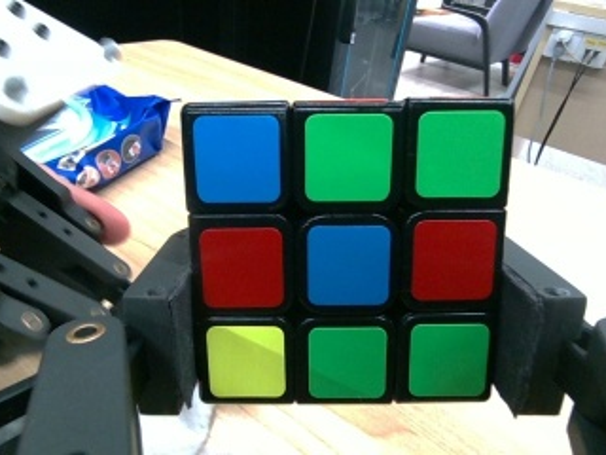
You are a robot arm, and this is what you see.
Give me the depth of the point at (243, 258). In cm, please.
Roughly 7.9cm from the viewpoint.
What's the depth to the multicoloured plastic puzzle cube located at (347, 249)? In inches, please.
3.1in.
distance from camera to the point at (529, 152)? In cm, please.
142.0cm.
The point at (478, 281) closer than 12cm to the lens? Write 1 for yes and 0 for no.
1
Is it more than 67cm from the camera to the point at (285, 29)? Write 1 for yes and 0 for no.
1
